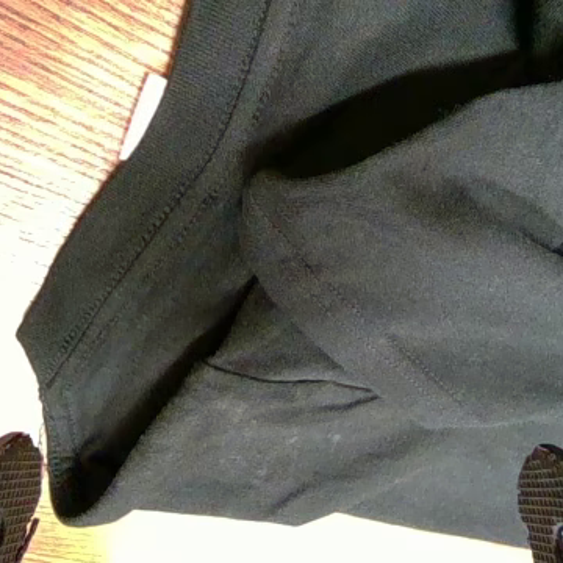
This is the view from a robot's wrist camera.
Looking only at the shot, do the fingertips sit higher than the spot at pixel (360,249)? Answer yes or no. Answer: No.
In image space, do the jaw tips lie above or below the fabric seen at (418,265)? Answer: Below.
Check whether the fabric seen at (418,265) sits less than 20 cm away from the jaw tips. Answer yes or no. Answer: Yes.
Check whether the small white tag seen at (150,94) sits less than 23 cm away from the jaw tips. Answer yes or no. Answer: Yes.
